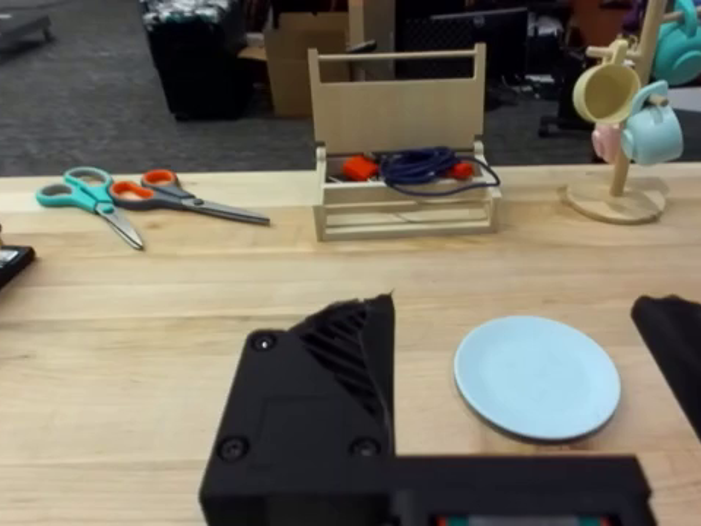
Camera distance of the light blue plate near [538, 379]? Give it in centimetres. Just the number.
37.8
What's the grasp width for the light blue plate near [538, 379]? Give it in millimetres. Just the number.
116
